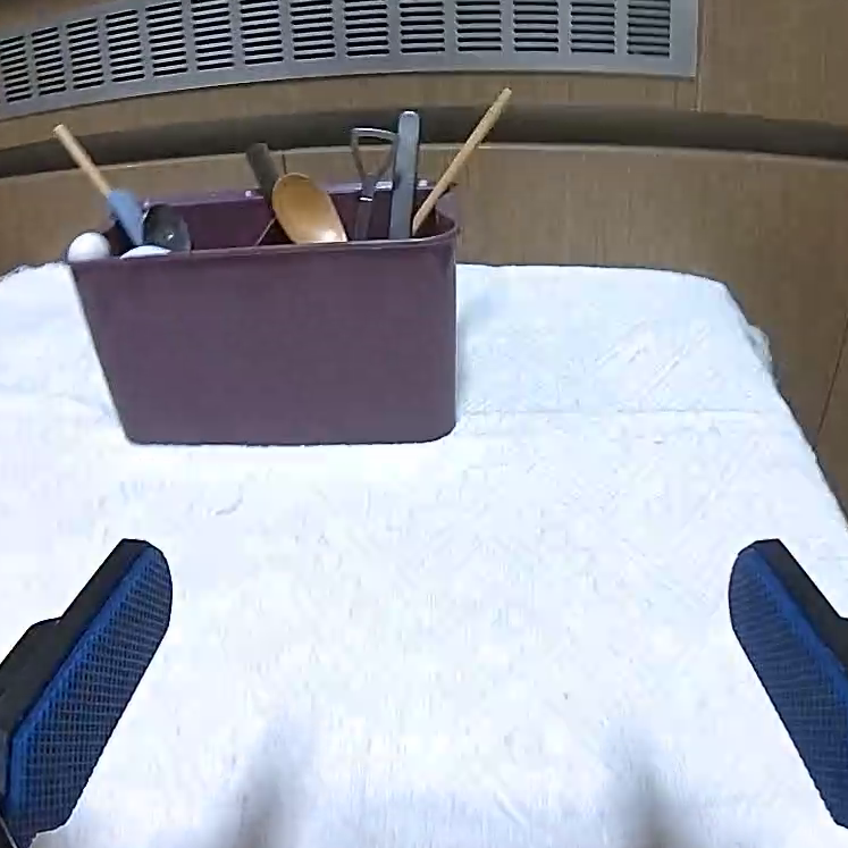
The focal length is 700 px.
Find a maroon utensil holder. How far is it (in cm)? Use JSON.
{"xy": [236, 338], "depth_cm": 31.1}
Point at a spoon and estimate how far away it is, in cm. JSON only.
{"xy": [305, 210], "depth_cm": 34.1}
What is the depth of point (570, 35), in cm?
42.6
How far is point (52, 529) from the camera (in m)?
0.285
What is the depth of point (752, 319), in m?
0.510
